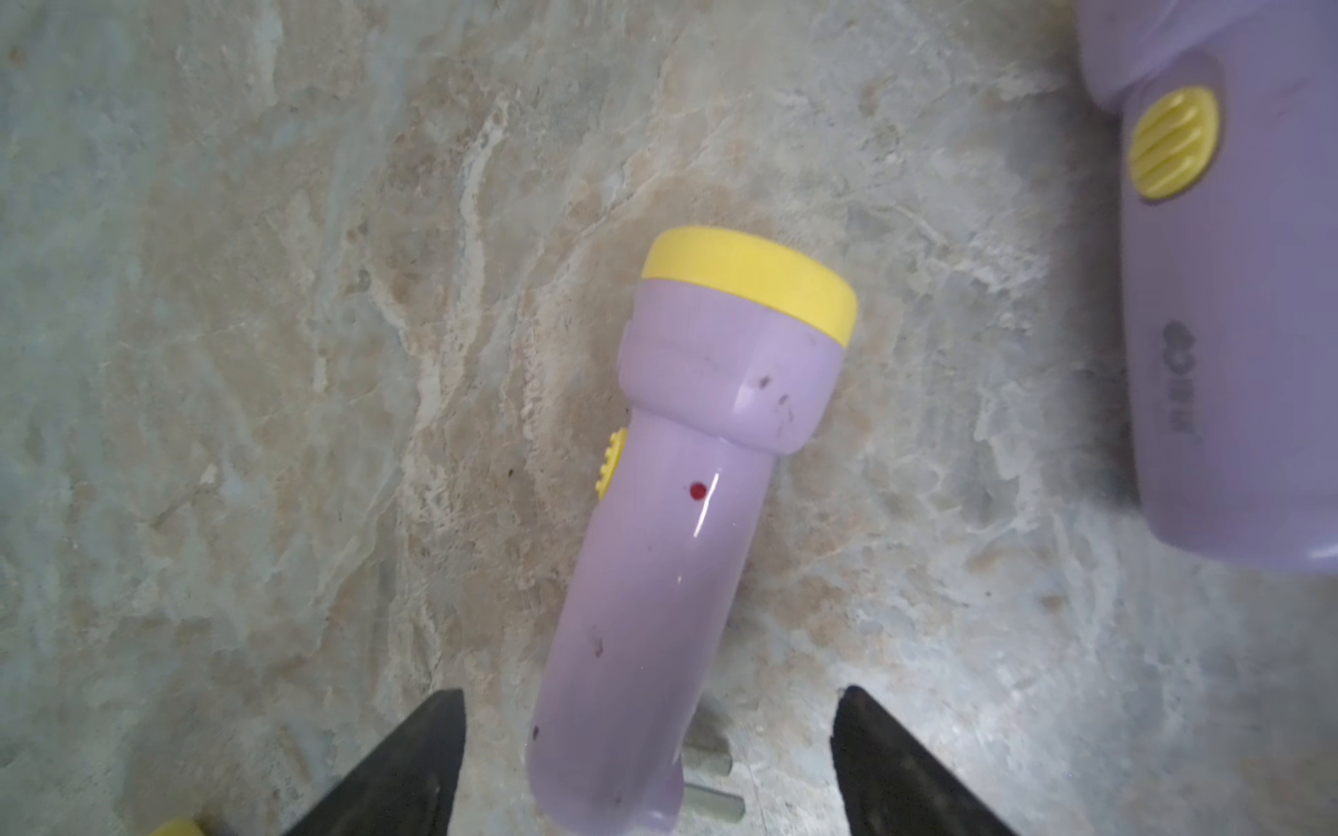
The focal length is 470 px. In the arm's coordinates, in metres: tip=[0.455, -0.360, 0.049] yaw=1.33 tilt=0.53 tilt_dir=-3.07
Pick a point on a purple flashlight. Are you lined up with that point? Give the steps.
Purple flashlight: pixel (672, 543)
Where the gripper would land: (651, 703)
Offset right in the picture: about 0.005 m
Offset up in the picture: about 0.031 m
Picture right, in the arm's axes = (cos(yaw), sin(yaw)) = (cos(1.33), sin(1.33)) = (0.238, 0.971)
Picture up, in the arm's axes = (-sin(yaw), cos(yaw)) = (-0.971, 0.238)
Move = offset right * picture right + offset up * picture up = 0.005 * (0.238, 0.971) + 0.031 * (-0.971, 0.238) = (-0.029, 0.012) m
Goal = tip + move = (0.455, -0.360) + (-0.029, 0.012) = (0.426, -0.348) m
Length of the move = sqrt((-0.029)^2 + 0.012^2) = 0.031 m
Lined up (within 0.02 m)? 0.031 >= 0.02, so no
